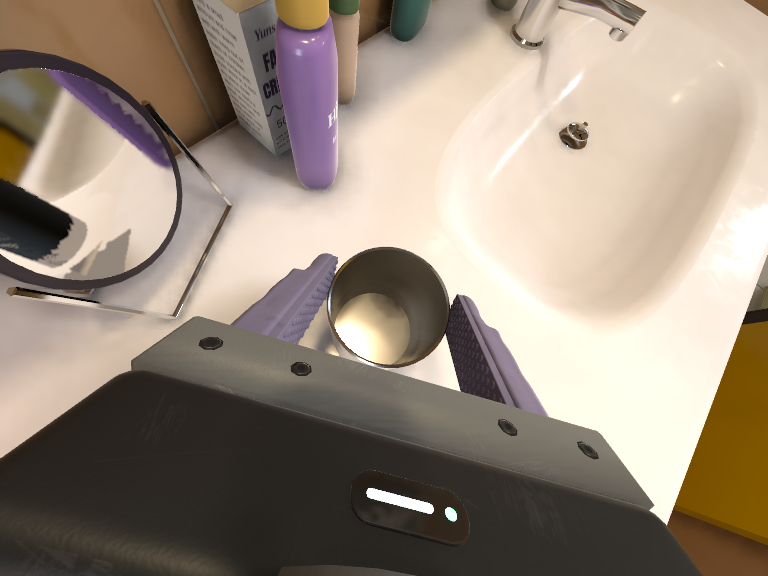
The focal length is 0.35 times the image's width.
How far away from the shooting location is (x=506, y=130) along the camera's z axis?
0.48 meters

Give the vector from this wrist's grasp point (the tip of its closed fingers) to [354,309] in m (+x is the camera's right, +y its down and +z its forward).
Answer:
(-0.033, 0.017, 0.086)

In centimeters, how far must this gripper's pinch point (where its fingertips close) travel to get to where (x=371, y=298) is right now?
9.4

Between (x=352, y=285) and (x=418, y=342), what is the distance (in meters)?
0.07

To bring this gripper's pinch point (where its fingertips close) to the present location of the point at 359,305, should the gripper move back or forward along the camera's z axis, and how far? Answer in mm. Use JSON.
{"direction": "forward", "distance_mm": 88}

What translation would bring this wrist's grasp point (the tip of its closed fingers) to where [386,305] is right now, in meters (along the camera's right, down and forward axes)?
(-0.003, 0.014, 0.092)

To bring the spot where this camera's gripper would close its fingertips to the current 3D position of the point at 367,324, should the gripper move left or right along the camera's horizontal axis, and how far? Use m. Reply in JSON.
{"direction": "left", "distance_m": 0.021}

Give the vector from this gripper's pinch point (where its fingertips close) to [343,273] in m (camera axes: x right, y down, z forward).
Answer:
(-0.032, -0.012, 0.003)

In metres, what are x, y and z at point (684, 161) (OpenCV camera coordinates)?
(0.526, -0.221, 0.513)

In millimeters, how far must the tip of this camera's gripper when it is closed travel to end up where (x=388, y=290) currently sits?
79

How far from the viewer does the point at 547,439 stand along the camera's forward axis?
70mm

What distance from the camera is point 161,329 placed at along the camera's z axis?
0.26 meters

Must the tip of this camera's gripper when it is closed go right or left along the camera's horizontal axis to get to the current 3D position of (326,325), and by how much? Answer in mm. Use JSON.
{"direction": "left", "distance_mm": 60}

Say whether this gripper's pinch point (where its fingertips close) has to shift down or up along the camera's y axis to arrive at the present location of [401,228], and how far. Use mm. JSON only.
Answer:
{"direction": "up", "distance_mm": 68}

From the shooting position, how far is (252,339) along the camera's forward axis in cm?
7.1

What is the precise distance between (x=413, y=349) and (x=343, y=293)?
0.07 metres

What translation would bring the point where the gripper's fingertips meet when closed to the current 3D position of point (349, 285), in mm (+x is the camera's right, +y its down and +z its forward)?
(-32, -5, 43)

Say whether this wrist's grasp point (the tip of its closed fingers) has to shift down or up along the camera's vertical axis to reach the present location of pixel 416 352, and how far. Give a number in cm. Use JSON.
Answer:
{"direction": "down", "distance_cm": 4.3}

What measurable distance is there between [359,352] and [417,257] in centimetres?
11.3

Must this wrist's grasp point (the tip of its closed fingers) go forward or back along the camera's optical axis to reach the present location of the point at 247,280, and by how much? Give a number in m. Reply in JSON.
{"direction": "forward", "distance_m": 0.093}
